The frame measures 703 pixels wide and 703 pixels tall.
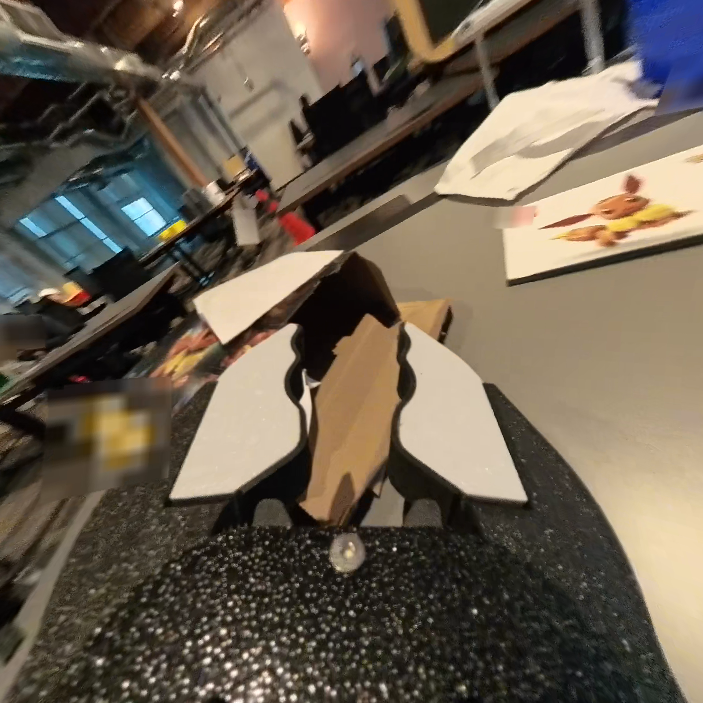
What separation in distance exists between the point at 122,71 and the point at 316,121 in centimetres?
381.7

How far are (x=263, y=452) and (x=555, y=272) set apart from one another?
277 mm

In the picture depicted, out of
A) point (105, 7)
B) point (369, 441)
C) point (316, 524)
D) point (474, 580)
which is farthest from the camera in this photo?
point (105, 7)

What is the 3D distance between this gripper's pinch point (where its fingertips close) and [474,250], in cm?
25.1

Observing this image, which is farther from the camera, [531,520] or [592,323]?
[592,323]

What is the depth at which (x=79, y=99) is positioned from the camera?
4586 mm

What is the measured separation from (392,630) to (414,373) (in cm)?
6.5

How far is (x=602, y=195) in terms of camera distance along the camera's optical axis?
0.903ft

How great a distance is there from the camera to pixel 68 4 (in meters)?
3.403

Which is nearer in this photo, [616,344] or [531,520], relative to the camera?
[531,520]

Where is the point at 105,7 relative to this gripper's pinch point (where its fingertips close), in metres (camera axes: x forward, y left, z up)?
(3.507, 3.046, 4.250)

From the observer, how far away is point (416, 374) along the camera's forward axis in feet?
0.313

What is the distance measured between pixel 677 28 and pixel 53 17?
6.046 metres

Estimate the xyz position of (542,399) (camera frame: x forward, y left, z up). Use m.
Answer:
(0.184, -0.119, -0.030)

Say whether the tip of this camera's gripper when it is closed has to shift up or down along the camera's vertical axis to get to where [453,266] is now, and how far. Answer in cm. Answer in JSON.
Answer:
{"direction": "up", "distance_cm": 8.4}

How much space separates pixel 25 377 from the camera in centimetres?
240.9

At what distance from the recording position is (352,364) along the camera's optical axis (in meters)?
0.293

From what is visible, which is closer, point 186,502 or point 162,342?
point 186,502

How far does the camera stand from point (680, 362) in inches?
6.37

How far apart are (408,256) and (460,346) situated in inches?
7.47

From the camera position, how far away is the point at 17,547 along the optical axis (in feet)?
6.344

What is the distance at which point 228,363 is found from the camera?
0.841 feet

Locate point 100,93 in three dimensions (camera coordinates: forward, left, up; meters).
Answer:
(4.576, 3.899, 3.996)

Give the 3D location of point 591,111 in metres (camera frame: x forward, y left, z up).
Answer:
(0.320, -0.261, 0.261)

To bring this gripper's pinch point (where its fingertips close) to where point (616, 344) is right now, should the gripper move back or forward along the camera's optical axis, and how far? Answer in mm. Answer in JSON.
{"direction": "forward", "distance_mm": 42}

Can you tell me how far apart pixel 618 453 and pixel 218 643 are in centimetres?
18.8

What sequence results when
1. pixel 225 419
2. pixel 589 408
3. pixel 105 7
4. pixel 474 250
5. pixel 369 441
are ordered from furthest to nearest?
pixel 105 7
pixel 474 250
pixel 369 441
pixel 589 408
pixel 225 419
